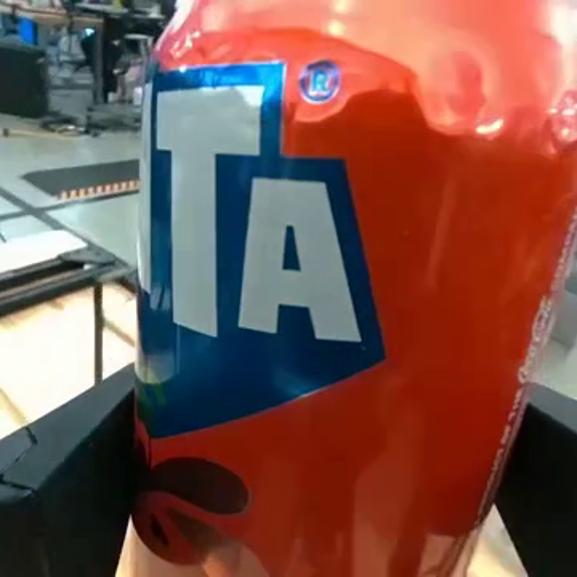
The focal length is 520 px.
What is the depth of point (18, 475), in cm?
6.0
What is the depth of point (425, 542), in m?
0.072
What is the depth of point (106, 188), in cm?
333.4
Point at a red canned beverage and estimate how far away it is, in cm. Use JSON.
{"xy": [377, 130], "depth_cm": 5.4}
